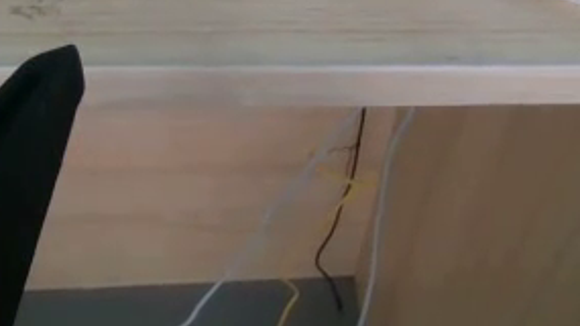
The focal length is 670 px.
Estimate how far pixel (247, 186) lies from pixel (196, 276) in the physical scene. Straight line: 25 centimetres.
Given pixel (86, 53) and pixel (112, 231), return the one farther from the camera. Pixel (112, 231) is farther.
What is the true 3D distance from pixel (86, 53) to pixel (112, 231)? I get 85 centimetres.
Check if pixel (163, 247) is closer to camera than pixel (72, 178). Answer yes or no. No.
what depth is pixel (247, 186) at I'd estimate 98 centimetres.
